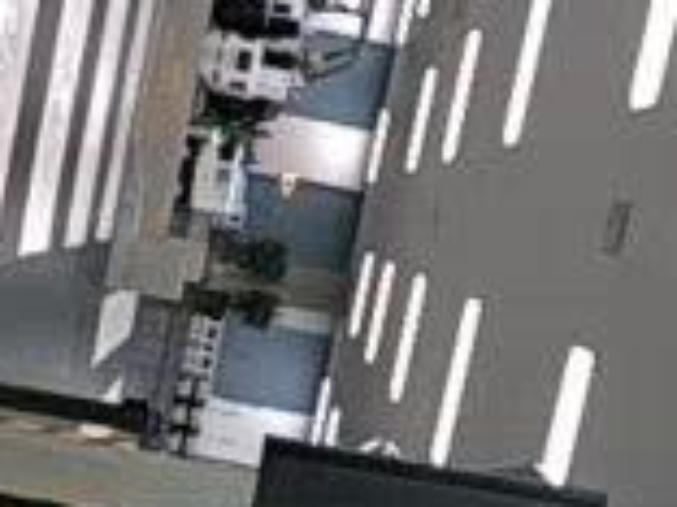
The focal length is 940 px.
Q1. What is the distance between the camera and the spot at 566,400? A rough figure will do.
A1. 4.7 m.

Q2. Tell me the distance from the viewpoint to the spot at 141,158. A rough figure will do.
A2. 7.4 m.

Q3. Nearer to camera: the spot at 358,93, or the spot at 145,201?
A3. The spot at 145,201.

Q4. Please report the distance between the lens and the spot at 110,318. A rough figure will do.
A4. 7.3 m.

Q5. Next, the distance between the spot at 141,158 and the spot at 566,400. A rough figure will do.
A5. 4.1 m.

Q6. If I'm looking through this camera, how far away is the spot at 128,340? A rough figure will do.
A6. 8.8 m.

